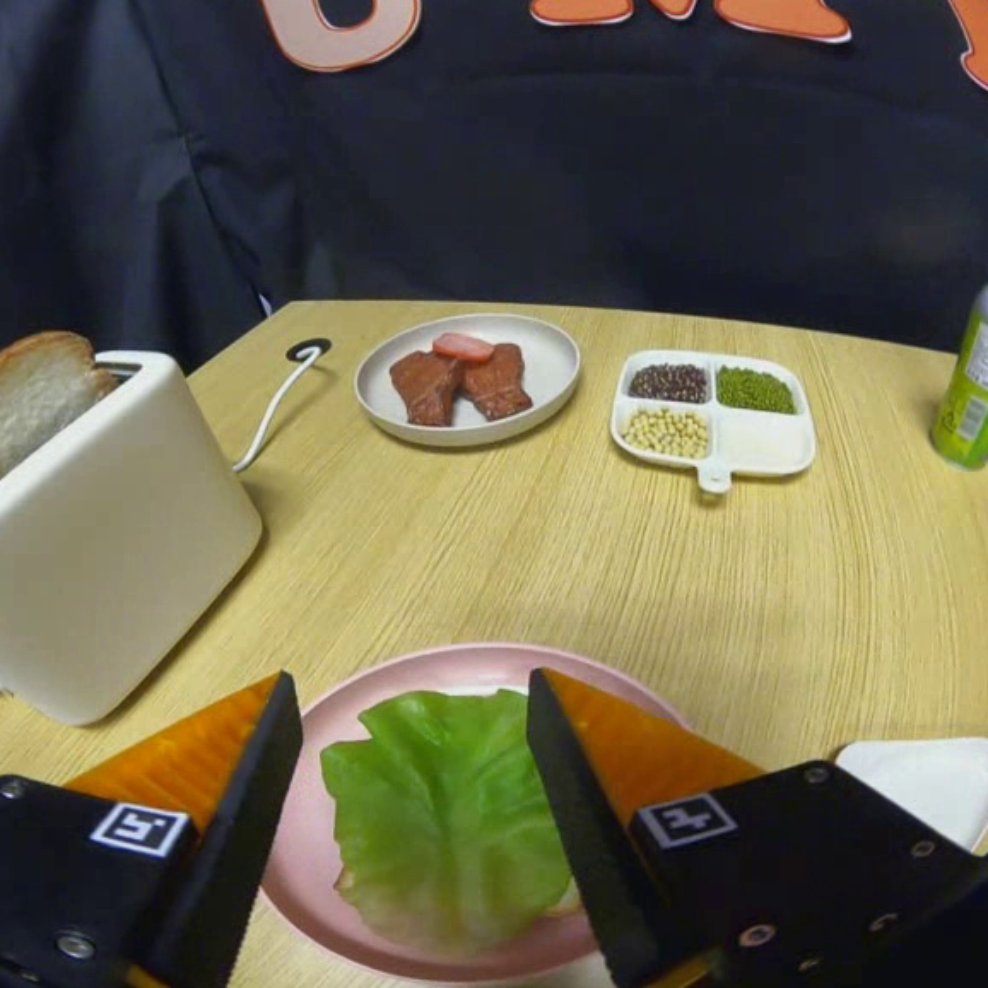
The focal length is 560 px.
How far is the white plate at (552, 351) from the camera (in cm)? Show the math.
True span ≈ 20.7 cm
Edges: (356, 394), (578, 366)
Span in pixels = √((578 − 356)² + (394 − 366)²) = 224 px
Distance = focal length × true span ÷ span in pixels = 560 × 20.7 ÷ 224 = 51.8 cm
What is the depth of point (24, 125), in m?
0.599
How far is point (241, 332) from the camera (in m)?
1.050
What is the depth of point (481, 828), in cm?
18.6
